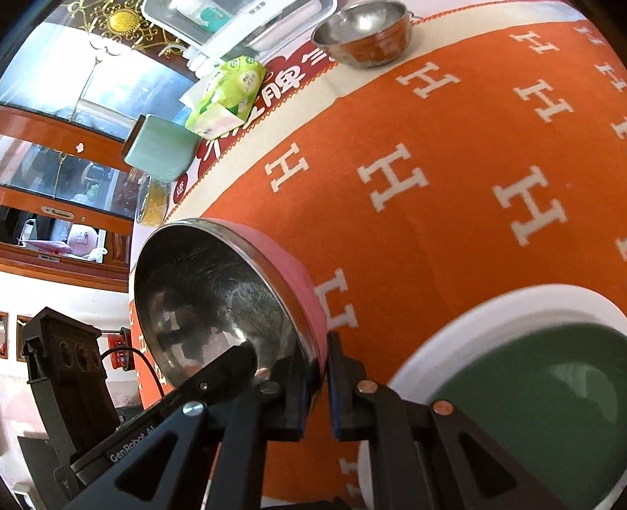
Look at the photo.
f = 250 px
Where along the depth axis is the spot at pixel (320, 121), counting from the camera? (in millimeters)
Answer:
235
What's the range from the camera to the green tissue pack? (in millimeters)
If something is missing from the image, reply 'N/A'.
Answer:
281
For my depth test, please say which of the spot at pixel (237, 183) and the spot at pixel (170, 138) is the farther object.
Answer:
spot at pixel (170, 138)
